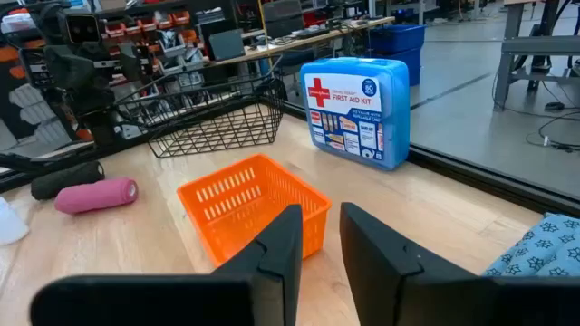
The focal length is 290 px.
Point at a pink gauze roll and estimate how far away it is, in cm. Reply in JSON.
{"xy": [111, 193], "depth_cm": 42.3}
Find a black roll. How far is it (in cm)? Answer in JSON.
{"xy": [85, 173], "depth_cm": 50.1}
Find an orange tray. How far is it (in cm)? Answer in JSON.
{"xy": [234, 199], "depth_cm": 36.4}
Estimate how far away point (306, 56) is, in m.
3.323
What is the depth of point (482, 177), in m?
0.320
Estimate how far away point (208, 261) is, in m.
0.300
